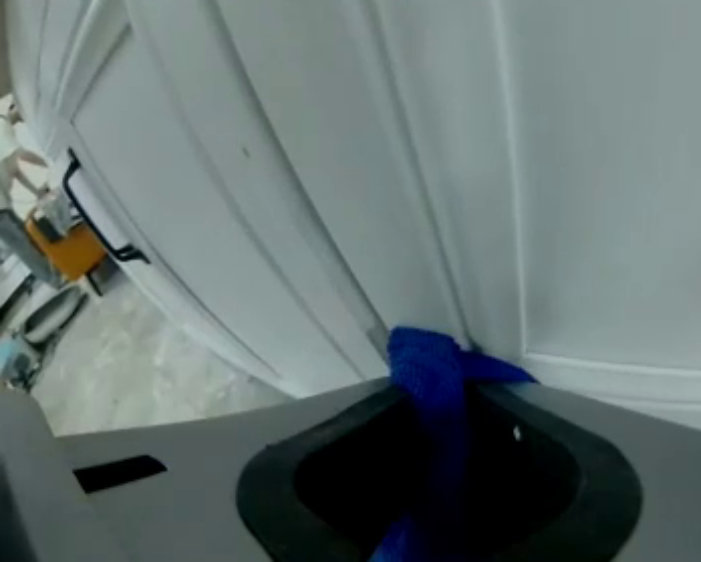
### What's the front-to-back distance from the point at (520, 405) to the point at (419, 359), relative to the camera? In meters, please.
0.024 m

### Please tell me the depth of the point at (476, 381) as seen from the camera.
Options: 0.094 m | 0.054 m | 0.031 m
0.094 m

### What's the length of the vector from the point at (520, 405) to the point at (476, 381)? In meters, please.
0.020 m

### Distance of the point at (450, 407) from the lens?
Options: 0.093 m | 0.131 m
0.093 m

